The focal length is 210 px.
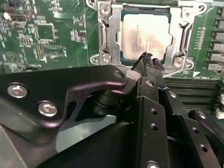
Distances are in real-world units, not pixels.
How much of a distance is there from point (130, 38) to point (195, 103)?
0.345 feet

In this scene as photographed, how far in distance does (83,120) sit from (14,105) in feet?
0.13

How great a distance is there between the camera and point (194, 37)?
18.6 cm

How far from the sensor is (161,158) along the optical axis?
0.220 ft

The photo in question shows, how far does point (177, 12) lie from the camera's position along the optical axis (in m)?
0.17

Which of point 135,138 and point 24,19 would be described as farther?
point 24,19

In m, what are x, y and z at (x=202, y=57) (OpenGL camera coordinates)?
(0.088, 0.026, -0.196)

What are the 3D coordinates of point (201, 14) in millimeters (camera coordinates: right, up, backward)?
(78, 61, -174)

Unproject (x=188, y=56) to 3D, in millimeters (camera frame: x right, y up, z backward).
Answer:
(75, 27, -198)

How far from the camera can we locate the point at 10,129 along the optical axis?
0.07 metres

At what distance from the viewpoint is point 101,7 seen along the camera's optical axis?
0.18 m

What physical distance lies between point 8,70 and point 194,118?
0.650 feet

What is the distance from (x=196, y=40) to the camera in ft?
0.61

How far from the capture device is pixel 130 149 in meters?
0.07

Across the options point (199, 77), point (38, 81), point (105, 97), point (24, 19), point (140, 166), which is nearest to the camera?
point (140, 166)

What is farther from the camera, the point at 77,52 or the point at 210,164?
the point at 77,52

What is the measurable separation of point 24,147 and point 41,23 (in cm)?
15.4

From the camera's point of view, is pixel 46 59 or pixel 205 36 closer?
pixel 205 36

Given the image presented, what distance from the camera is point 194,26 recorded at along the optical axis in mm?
181

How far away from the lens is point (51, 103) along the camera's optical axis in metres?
0.07

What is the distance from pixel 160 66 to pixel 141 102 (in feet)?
0.21

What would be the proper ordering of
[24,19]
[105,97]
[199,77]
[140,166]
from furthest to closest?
[199,77]
[24,19]
[105,97]
[140,166]

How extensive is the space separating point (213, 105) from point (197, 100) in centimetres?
1.7
